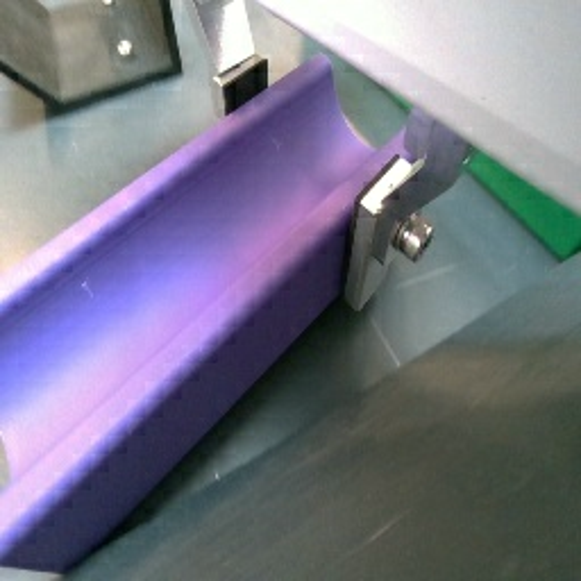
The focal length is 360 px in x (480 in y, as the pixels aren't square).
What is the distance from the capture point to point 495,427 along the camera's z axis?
7.5 cm

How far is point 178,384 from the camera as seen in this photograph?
3.95 inches

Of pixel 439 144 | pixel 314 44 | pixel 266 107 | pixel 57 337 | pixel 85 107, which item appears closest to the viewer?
pixel 439 144

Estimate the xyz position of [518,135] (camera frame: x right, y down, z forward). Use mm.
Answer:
(40, -20, 60)

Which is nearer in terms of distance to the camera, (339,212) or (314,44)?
(339,212)

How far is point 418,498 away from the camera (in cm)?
6.7

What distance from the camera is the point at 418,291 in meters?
0.148

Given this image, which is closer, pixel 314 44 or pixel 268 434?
pixel 268 434

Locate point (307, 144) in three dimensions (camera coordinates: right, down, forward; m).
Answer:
(0.010, -0.048, 0.154)

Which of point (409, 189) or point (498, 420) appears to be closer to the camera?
point (498, 420)

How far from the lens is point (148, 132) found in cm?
21.0

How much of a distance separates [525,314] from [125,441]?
0.416 ft

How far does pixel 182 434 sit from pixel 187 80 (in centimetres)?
19.1

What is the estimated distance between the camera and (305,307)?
0.425 feet

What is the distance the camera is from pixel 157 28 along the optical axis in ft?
0.786

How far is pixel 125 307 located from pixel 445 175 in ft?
0.359

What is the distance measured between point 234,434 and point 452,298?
9.7cm

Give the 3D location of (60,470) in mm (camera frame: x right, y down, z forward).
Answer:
(-58, 35, 90)

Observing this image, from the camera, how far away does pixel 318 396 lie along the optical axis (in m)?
0.127

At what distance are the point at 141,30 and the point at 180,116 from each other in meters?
0.085

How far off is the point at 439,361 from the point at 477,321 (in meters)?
0.027

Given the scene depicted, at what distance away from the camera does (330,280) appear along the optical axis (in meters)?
0.132

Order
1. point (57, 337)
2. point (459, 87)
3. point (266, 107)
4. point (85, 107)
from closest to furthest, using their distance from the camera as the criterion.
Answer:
point (459, 87), point (57, 337), point (266, 107), point (85, 107)
